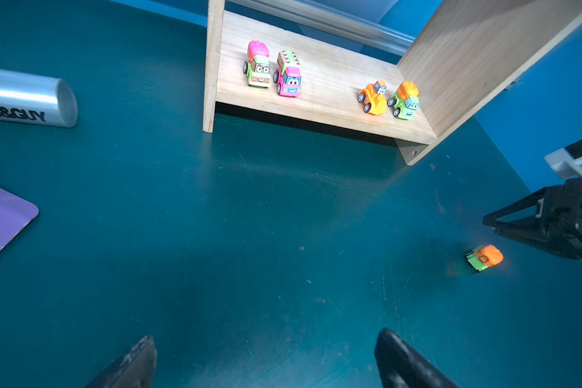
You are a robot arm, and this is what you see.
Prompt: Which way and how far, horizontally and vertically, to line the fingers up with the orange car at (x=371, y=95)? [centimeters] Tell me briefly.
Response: Correction is 17cm right and 9cm up.

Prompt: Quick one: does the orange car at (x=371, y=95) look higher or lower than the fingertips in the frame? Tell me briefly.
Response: In the frame, the orange car at (x=371, y=95) appears higher than the fingertips.

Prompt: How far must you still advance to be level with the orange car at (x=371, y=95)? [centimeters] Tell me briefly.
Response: It's 31cm.

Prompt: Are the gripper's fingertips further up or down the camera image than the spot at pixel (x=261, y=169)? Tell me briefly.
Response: In the camera image, the gripper's fingertips appear further down.

